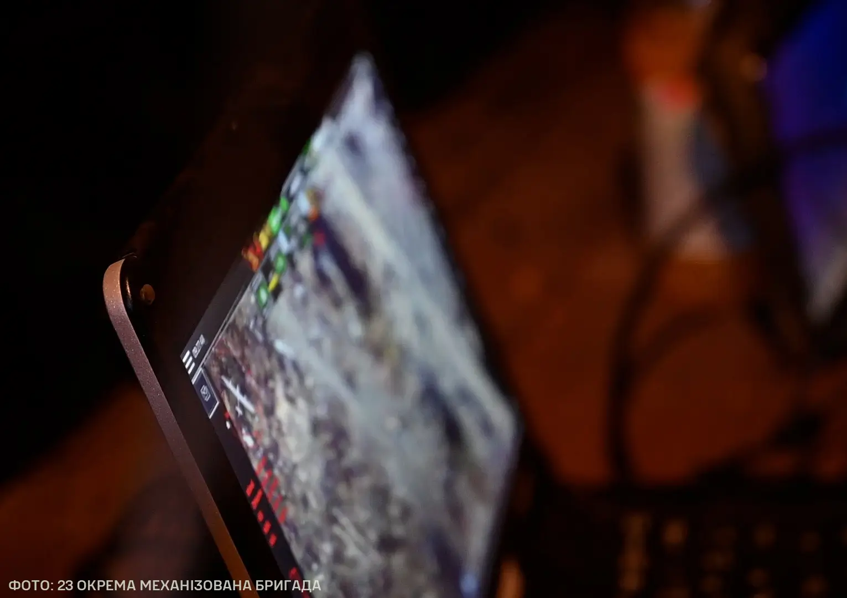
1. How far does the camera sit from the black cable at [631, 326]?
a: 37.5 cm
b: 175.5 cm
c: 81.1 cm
c: 81.1 cm
